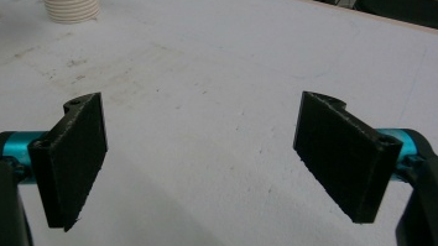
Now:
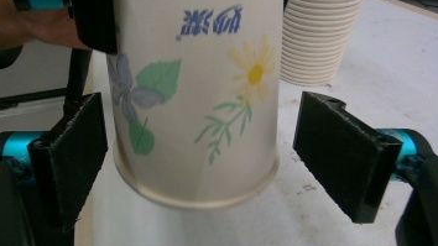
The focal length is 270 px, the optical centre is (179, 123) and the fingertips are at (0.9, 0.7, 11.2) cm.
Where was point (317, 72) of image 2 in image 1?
[82, 8]
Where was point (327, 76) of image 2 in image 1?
[92, 10]
